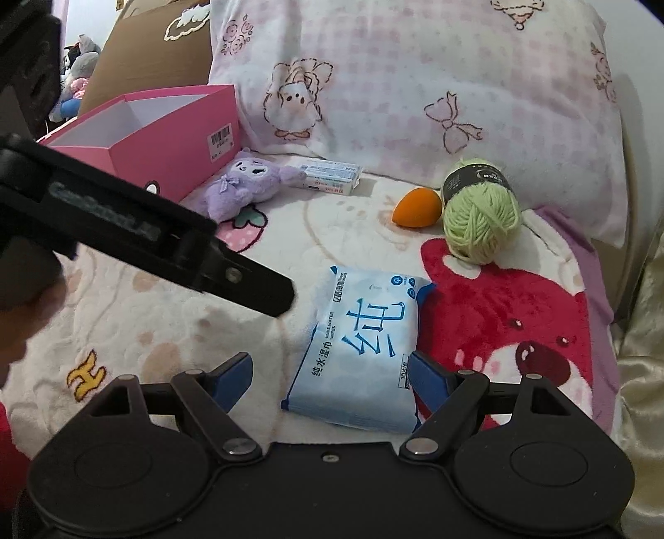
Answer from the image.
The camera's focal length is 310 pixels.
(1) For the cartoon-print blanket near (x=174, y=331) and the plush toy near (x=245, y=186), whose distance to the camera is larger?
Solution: the plush toy
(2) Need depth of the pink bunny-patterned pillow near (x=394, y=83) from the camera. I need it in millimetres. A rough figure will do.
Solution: around 306 millimetres
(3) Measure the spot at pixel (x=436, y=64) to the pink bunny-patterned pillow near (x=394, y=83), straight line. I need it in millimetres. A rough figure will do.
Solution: around 59 millimetres
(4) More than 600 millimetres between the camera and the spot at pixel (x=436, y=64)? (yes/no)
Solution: no
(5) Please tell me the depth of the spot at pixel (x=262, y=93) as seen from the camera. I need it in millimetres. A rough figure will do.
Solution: around 356 millimetres
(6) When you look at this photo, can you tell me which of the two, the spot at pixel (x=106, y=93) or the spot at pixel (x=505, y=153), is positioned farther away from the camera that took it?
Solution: the spot at pixel (x=106, y=93)
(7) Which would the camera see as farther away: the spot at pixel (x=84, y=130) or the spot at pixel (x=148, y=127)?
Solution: the spot at pixel (x=84, y=130)
